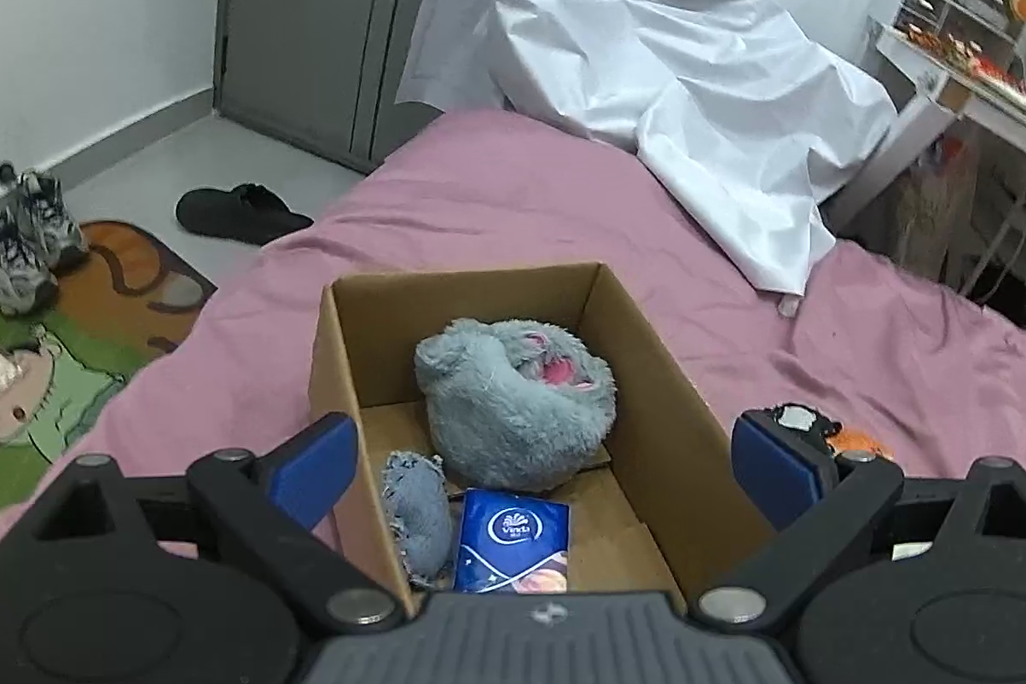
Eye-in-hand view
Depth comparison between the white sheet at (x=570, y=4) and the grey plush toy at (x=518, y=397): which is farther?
the white sheet
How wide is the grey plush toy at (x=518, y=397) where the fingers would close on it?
3.7 inches
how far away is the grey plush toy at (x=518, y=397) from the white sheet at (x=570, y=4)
22.2 inches
